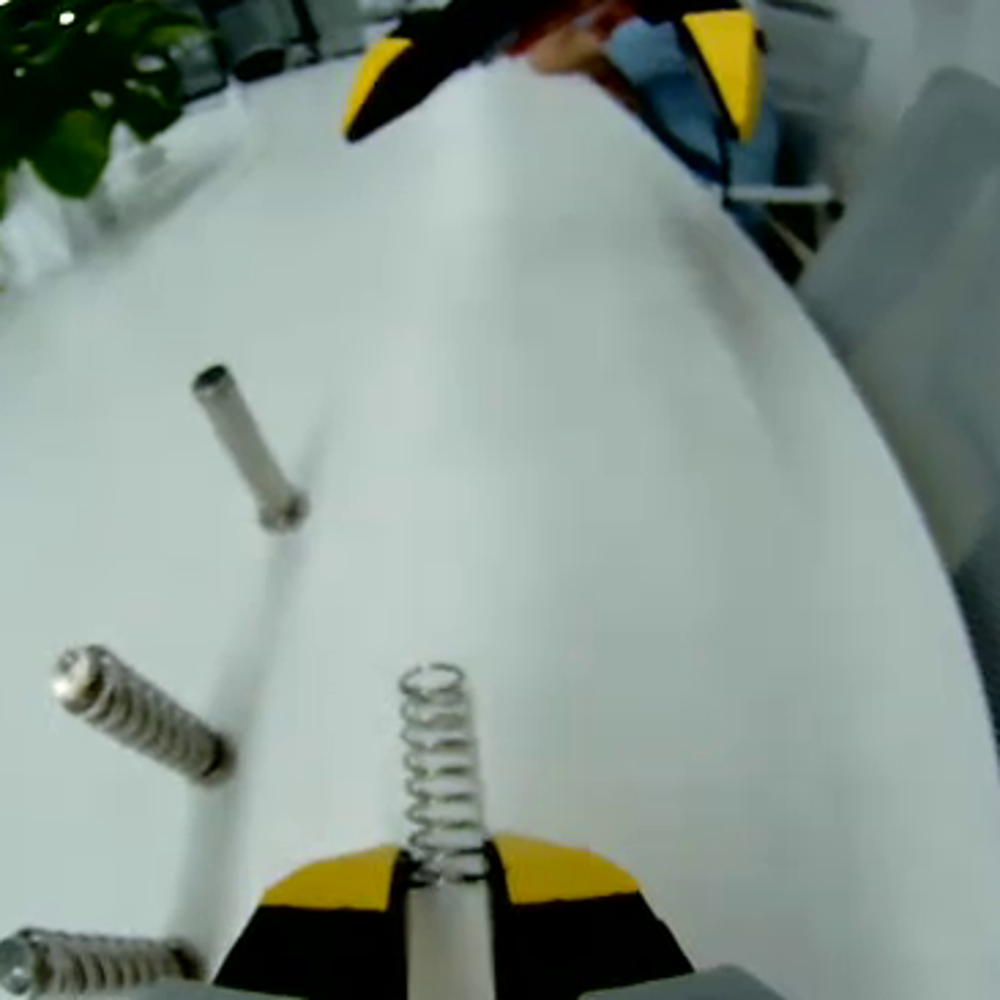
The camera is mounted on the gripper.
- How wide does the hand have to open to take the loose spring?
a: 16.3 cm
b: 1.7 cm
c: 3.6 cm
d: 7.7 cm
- b: 1.7 cm
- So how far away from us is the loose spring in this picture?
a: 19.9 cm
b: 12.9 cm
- b: 12.9 cm
